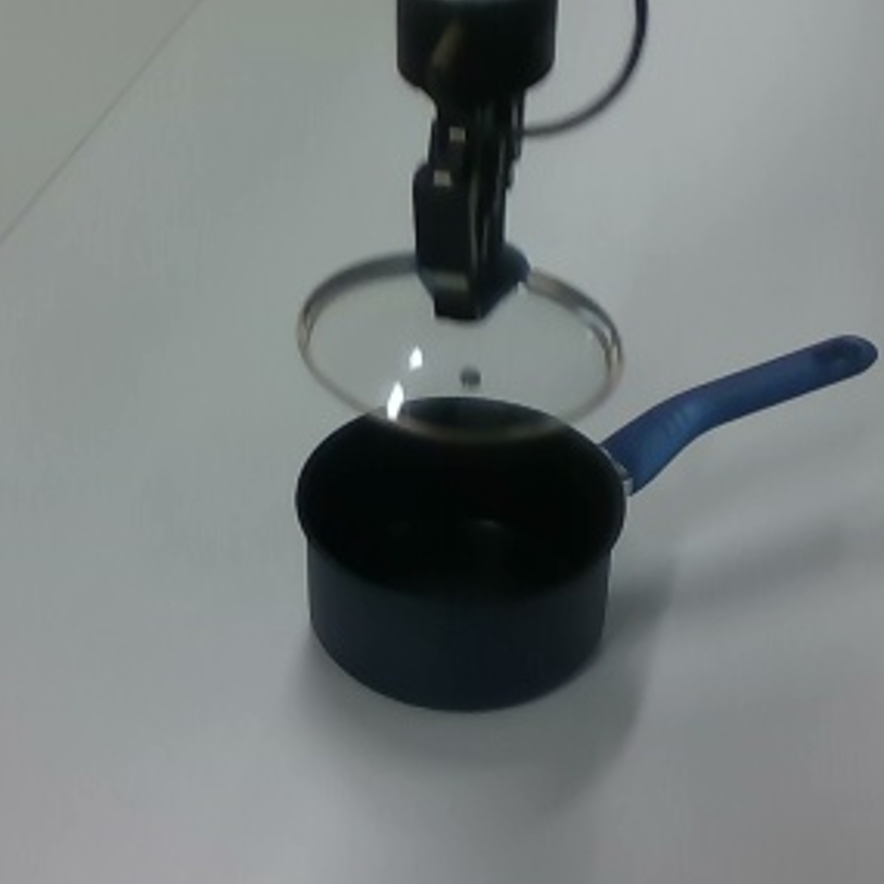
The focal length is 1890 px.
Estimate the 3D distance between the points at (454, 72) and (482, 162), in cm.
5.4
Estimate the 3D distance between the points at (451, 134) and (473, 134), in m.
0.011
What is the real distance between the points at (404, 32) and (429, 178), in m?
0.070
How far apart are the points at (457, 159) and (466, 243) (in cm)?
4.0
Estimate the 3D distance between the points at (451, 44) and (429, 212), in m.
0.077
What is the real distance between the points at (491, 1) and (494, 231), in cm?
15.5
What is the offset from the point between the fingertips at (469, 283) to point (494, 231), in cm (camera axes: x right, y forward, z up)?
1.4, 1.0, 2.8
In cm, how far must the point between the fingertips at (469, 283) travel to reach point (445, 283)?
4.9
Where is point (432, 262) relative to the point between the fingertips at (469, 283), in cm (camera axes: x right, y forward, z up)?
-2.8, -7.1, 0.7
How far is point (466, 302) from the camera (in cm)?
93.7
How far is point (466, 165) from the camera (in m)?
0.889
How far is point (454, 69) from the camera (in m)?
0.861
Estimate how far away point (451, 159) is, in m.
0.871
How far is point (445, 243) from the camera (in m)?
0.904
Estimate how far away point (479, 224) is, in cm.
90.9
